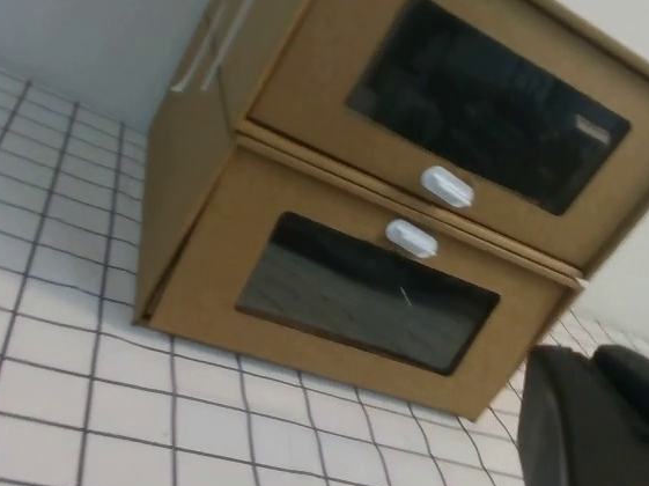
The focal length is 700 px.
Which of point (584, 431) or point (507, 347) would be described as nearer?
point (584, 431)

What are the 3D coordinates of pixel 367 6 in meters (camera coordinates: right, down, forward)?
(0.023, -0.127, 0.379)

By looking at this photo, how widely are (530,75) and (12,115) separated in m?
0.429

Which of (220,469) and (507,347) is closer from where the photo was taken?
(220,469)

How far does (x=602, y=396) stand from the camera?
97 millimetres

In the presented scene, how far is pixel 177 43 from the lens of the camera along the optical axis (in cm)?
69.6

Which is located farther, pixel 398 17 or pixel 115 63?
pixel 115 63

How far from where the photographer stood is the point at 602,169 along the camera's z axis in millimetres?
459

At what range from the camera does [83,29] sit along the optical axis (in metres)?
0.674

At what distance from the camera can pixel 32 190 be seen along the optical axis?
516 millimetres

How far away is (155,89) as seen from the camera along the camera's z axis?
0.715 meters

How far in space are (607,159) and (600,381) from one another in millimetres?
389

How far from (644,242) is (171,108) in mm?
643

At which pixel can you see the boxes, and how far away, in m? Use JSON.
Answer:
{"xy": [355, 277], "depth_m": 0.463}

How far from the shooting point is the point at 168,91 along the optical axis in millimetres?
707

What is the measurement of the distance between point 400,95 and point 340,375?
0.206 metres

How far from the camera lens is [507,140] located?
43.6 cm

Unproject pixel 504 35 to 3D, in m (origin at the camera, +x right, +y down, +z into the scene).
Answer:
(0.101, -0.117, 0.400)
